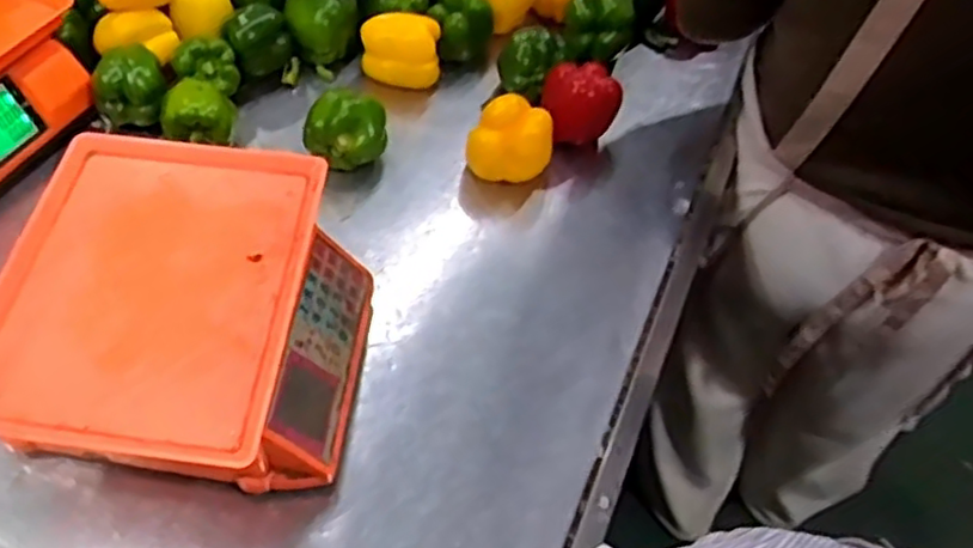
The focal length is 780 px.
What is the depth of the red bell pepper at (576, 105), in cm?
88.9
